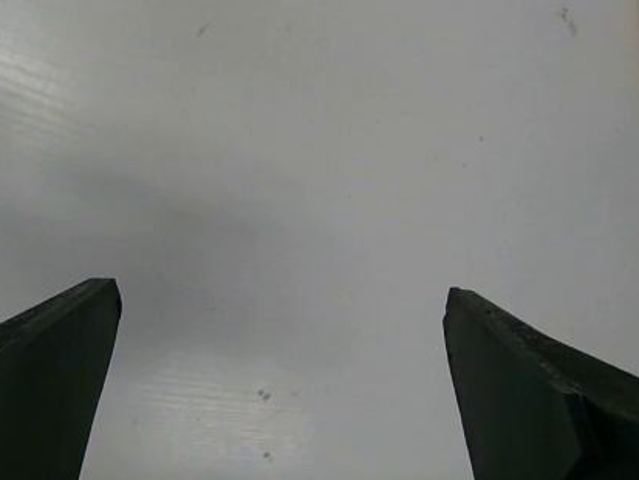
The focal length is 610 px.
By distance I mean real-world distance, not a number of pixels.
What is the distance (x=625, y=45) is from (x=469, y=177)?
0.603ft

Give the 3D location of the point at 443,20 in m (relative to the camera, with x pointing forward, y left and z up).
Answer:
(0.382, -0.078, 0.138)

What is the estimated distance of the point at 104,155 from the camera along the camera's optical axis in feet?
0.96

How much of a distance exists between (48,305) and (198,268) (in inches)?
8.32

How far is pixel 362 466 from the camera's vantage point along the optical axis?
0.42 metres

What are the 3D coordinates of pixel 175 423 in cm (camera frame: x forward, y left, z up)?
(34.2, 8.1, -10.3)

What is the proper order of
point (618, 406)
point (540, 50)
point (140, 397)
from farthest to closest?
1. point (540, 50)
2. point (140, 397)
3. point (618, 406)

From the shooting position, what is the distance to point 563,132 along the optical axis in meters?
0.46

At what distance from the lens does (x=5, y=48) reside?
0.869 feet

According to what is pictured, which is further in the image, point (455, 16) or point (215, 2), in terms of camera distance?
point (455, 16)

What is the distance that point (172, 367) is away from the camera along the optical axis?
33.4 cm

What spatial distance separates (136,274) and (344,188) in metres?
0.13

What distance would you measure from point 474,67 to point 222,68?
177 millimetres

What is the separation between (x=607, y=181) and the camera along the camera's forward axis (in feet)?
1.61

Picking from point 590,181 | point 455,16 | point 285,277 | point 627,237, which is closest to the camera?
point 285,277

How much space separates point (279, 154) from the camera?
342mm

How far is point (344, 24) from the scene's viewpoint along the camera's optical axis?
34.7 centimetres

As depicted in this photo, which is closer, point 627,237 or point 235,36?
point 235,36

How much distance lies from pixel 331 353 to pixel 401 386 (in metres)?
0.07

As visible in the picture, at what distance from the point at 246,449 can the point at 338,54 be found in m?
0.24

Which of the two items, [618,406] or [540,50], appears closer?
[618,406]

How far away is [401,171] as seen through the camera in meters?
0.39

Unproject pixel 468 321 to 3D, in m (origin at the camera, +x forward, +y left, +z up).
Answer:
(0.128, -0.031, -0.017)
